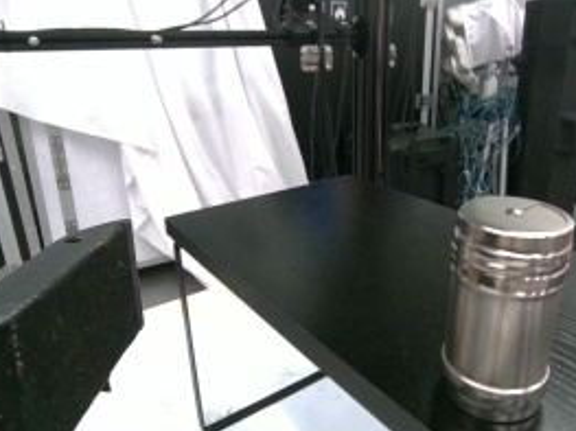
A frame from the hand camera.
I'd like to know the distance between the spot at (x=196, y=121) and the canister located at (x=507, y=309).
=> ~6.1 ft
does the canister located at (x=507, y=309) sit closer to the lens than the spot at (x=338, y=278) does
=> yes
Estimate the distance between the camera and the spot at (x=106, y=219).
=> I'd estimate 6.3 ft.
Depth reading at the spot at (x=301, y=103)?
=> Around 7.0 ft.
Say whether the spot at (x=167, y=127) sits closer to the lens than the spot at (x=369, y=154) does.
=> no
